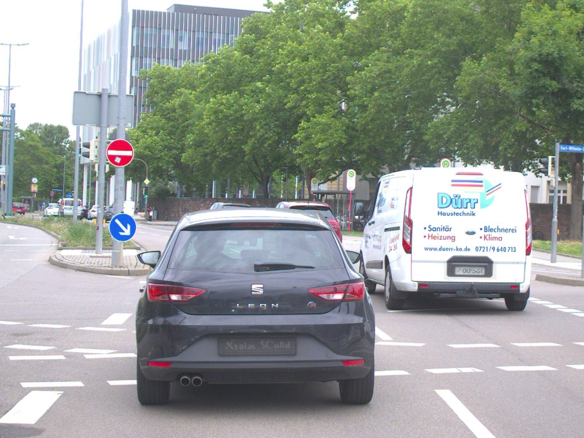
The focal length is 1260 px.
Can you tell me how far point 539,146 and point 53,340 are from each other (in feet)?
198

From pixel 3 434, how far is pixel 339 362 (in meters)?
2.27

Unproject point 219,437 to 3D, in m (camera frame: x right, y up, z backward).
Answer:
(-0.49, -1.46, -8.48)

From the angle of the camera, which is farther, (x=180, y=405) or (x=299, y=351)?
(x=180, y=405)

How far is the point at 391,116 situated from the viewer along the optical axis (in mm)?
75389

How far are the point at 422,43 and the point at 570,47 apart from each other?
27752mm

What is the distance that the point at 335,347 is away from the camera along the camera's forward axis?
812cm

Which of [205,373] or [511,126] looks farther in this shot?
[511,126]

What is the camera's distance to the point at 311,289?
8252mm

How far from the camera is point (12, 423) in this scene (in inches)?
350

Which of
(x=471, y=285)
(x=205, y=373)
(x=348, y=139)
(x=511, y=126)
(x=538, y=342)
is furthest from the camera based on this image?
(x=348, y=139)

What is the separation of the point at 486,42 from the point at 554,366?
6596cm

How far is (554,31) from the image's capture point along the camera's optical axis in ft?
165

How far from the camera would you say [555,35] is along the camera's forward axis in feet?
162

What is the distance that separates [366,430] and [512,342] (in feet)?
19.3

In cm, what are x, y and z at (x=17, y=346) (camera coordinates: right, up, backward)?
(-294, -135, -1351)

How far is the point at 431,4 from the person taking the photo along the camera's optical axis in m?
73.7

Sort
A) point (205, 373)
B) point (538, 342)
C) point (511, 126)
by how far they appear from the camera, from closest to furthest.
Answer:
point (205, 373) < point (538, 342) < point (511, 126)

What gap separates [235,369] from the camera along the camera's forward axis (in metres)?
8.19

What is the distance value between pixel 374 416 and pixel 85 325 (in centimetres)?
785

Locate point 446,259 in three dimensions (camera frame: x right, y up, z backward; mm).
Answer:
(2000, -527, -16293)

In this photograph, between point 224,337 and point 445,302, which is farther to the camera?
point 445,302

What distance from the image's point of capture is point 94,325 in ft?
51.8
